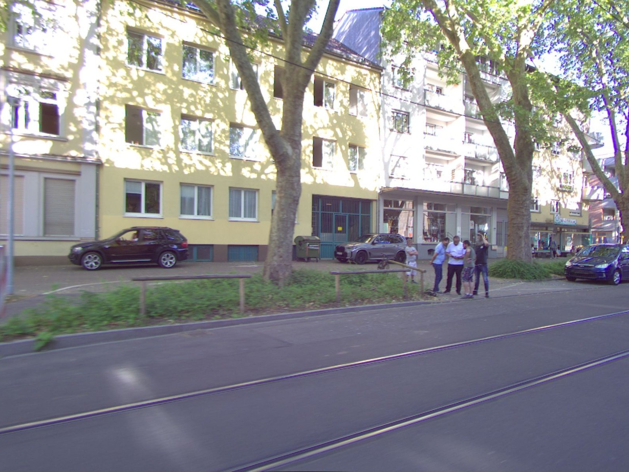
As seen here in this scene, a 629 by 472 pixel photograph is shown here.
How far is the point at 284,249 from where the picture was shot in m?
10.9

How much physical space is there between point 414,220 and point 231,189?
13.8 m

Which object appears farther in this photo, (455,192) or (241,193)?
(455,192)

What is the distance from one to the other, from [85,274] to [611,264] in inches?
791

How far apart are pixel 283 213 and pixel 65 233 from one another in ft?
40.7

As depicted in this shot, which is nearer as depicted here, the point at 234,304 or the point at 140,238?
the point at 234,304

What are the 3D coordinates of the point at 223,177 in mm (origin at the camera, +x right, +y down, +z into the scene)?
(-4922, -3055, 20908)

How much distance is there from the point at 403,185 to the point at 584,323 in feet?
62.1

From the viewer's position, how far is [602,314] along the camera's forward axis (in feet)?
26.9

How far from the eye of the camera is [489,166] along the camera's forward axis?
1302 inches

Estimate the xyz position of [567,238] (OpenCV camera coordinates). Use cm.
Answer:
(2505, 25, 3901)

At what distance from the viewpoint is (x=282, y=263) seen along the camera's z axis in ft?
35.7

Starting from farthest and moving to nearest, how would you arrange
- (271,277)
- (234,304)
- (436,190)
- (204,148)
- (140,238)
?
(436,190)
(204,148)
(140,238)
(271,277)
(234,304)

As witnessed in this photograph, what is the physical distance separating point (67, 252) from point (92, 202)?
324 cm

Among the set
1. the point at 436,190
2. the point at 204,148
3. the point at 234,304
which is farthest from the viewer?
the point at 436,190

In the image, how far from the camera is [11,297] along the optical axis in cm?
852

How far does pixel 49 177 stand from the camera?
56.1ft

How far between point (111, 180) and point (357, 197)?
14.8m

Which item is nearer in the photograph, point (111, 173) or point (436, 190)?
point (111, 173)

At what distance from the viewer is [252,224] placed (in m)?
21.8

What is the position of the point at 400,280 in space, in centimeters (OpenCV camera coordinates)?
(249, 124, 1129)

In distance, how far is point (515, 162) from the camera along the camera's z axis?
16.6m

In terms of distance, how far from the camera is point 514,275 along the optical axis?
15979 mm
